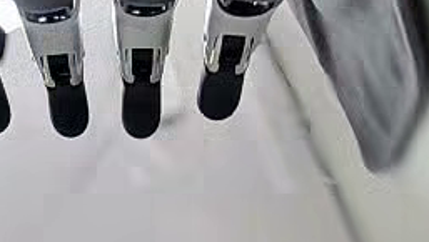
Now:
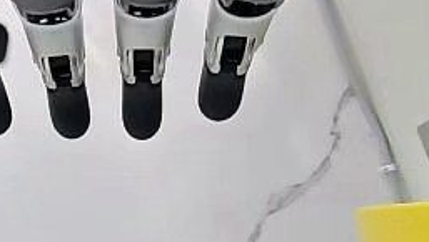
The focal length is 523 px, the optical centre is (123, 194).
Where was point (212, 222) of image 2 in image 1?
out of view
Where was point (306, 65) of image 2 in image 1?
out of view
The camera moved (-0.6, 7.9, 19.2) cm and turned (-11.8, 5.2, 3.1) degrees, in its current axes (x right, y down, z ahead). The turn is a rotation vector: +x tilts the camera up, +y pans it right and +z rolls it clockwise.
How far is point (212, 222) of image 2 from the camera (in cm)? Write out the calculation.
In image 1: out of view, so can't triangulate
Depth ≈ 55.0 cm
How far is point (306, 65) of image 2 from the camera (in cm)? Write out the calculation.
In image 1: out of view, so can't triangulate
Depth ≈ 51.8 cm
